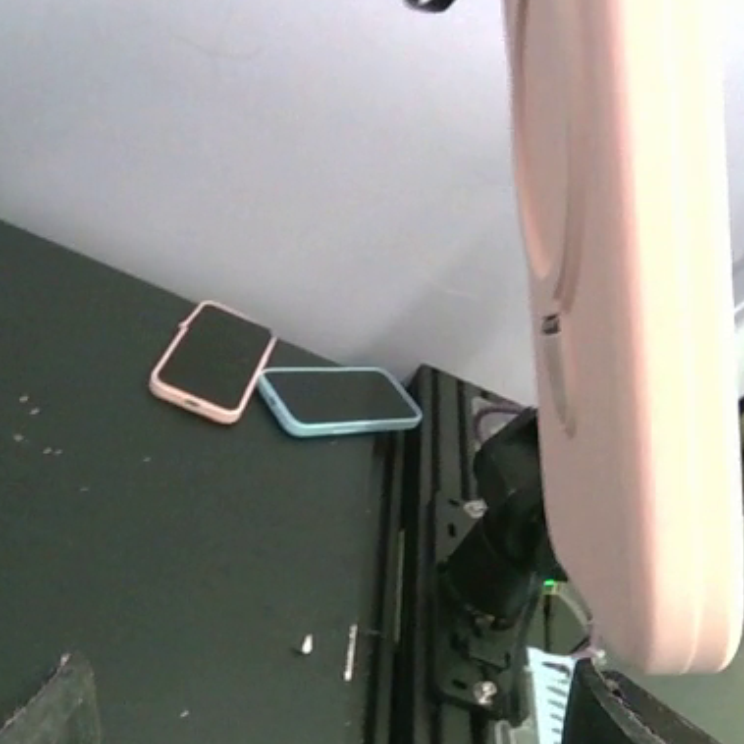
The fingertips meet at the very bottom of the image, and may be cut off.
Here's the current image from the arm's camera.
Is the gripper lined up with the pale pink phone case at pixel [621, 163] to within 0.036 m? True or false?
false

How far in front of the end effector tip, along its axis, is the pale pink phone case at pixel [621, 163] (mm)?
Something like 10 mm.

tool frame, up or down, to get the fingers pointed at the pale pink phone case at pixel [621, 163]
Go up.

